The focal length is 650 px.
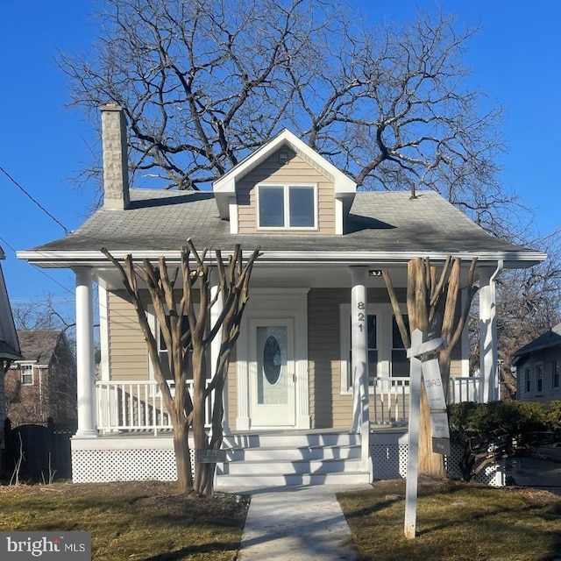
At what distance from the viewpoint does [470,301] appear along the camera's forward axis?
9.55 metres

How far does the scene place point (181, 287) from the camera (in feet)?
39.6

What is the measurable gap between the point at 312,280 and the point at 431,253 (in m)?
2.47

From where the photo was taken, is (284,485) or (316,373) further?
(316,373)

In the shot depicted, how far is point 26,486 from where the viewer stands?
9219 mm

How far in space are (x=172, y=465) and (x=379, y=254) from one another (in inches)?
179

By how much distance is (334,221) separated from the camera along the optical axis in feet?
37.2

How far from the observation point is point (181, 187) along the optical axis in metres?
24.1

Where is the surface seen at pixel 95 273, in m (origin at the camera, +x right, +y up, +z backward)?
(-3.06, 0.12, -10.65)

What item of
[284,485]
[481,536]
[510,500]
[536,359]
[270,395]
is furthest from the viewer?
[536,359]

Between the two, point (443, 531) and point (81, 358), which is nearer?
point (443, 531)

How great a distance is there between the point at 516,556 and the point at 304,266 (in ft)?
18.6

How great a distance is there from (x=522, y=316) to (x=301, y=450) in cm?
2065

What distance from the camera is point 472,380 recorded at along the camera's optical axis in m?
10.6

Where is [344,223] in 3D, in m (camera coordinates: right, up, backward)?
(1.14, 1.03, -11.60)

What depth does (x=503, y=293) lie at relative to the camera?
27.4 metres

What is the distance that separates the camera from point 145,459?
9.78m

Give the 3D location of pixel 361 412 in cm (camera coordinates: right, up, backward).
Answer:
(122, -199, -972)

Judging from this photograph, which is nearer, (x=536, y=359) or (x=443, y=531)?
(x=443, y=531)

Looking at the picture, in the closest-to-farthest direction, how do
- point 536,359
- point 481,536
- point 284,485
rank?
point 481,536
point 284,485
point 536,359

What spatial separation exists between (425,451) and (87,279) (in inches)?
222

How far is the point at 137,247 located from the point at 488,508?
6176mm

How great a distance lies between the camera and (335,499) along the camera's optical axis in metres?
8.00
